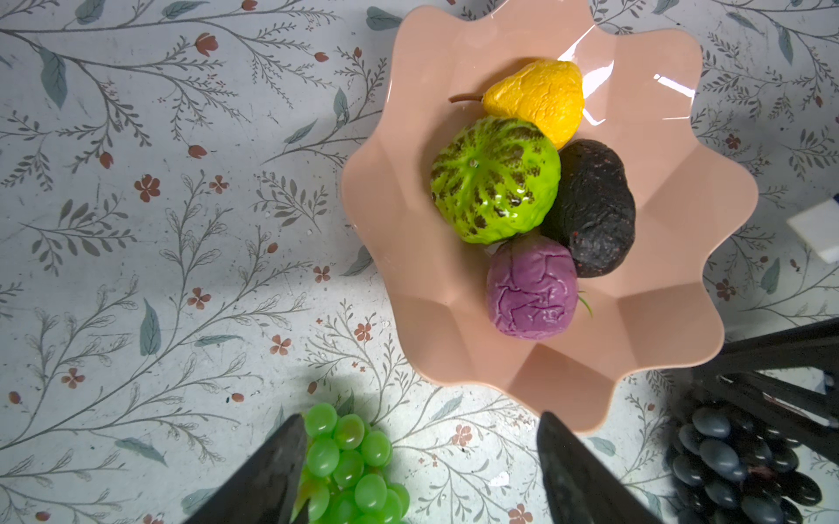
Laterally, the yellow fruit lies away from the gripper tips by 7.2 cm right.
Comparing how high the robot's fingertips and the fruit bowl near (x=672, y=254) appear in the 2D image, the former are lower.
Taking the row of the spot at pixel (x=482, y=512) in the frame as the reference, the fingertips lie above it.
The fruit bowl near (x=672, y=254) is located 21.8 cm from the end effector's fingertips.
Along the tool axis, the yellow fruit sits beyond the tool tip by 13.8 cm.
